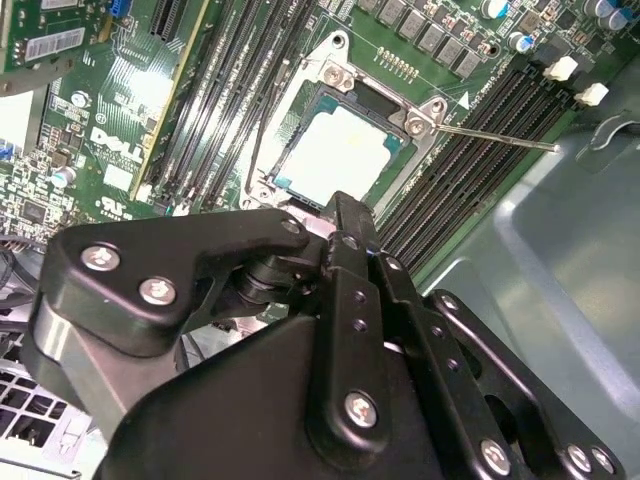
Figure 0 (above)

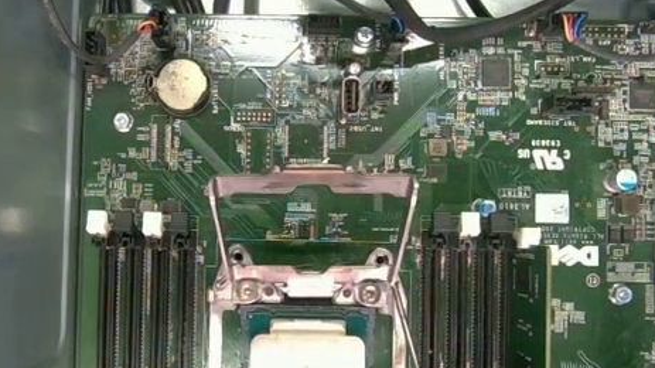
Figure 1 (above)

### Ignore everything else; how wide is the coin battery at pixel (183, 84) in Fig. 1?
2.0 cm

